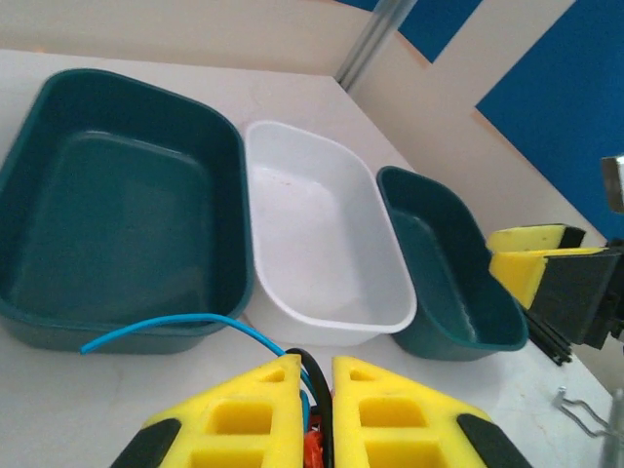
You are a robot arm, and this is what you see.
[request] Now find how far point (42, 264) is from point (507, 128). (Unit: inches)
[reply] 25.6in.
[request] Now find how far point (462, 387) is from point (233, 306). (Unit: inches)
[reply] 11.2in.
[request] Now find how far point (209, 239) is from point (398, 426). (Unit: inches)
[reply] 12.1in.
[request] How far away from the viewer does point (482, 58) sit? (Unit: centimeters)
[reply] 62.5cm.
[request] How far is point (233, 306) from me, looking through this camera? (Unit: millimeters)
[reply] 266mm.
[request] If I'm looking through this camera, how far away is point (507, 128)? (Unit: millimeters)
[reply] 622mm.
